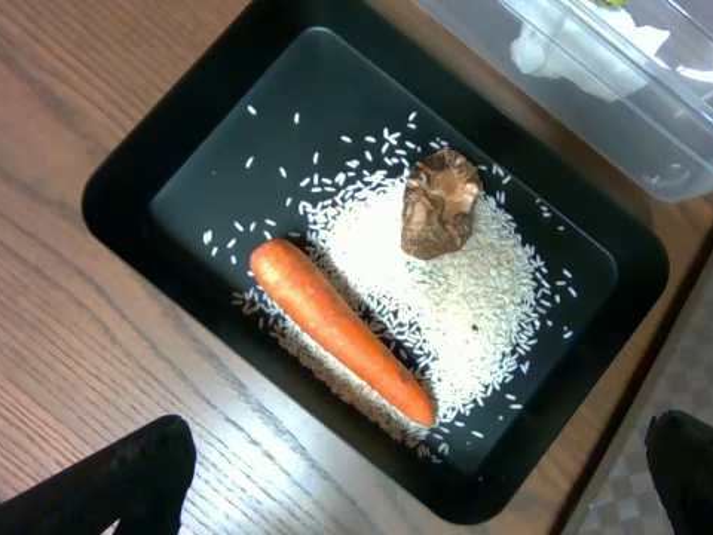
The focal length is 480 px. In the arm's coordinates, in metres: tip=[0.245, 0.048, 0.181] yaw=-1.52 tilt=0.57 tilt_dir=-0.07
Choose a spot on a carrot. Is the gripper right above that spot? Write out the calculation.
Carrot: pixel (291, 280)
Spot straight below the gripper: (395, 362)
Error right in the picture ≈ -0.055 m
Error up in the picture ≈ 0.043 m
Picture right, in the arm's axes = (cos(yaw), sin(yaw)) = (cos(-1.52), sin(-1.52)) = (0.051, -0.999)
Picture up, in the arm's axes = (-sin(yaw), cos(yaw)) = (0.999, 0.051)
Move = error right × picture right + error up × picture up = -0.055 × (0.051, -0.999) + 0.043 × (0.999, 0.051) = (0.040, 0.057) m
Goal = tip + move = (0.245, 0.048) + (0.040, 0.057) = (0.285, 0.105) m
Length of the move = √(0.040² + 0.057²) = 0.070 m
Lined up (within 0.02 m)? 0.070 ≥ 0.02, so no
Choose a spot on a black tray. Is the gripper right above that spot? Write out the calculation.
Black tray: pixel (311, 58)
Spot straight below the gripper: (395, 362)
Error right in the picture ≈ -0.055 m
Error up in the picture ≈ 0.182 m
Picture right, in the arm's axes = (cos(yaw), sin(yaw)) = (cos(-1.52), sin(-1.52)) = (0.051, -0.999)
Picture up, in the arm's axes = (-sin(yaw), cos(yaw)) = (0.999, 0.051)
Move = error right × picture right + error up × picture up = -0.055 × (0.051, -0.999) + 0.182 × (0.999, 0.051) = (0.179, 0.064) m
Goal = tip + move = (0.245, 0.048) + (0.179, 0.064) = (0.424, 0.112) m
Length of the move = √(0.179² + 0.064²) = 0.190 m
Lined up (within 0.02 m)? 0.190 ≥ 0.02, so no
